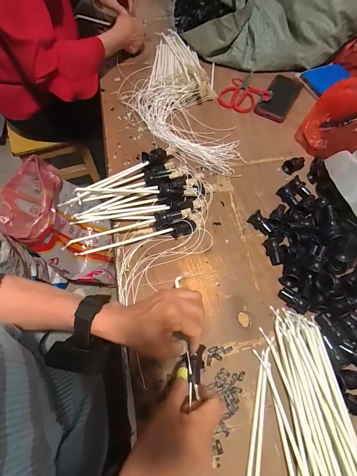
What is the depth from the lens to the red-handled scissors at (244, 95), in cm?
65.0
